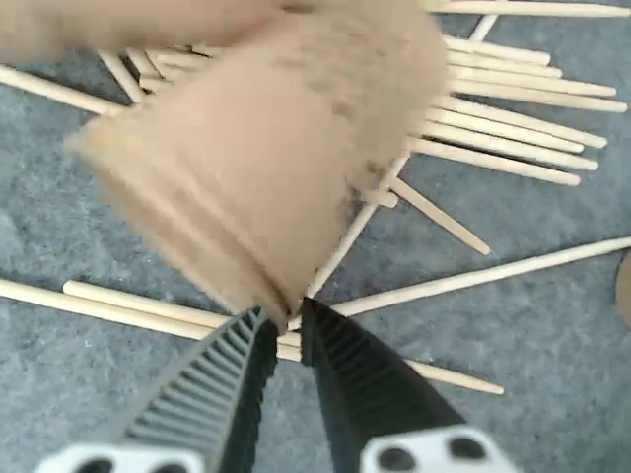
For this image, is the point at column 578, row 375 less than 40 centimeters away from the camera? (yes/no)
Yes.

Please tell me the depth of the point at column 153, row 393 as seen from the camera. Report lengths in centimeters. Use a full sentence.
The range from the camera to the point at column 153, row 393 is 9.0 centimeters.

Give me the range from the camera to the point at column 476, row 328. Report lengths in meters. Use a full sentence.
In this image, the depth of the point at column 476, row 328 is roughly 0.211 meters.

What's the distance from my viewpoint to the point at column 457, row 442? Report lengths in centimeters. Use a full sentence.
The distance between the lens and the point at column 457, row 442 is 7.6 centimeters.

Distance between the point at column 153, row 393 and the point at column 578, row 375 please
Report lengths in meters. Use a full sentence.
The 3D distance between the point at column 153, row 393 and the point at column 578, row 375 comes to 0.218 meters.

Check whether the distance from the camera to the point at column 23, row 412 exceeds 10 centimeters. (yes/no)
Yes.

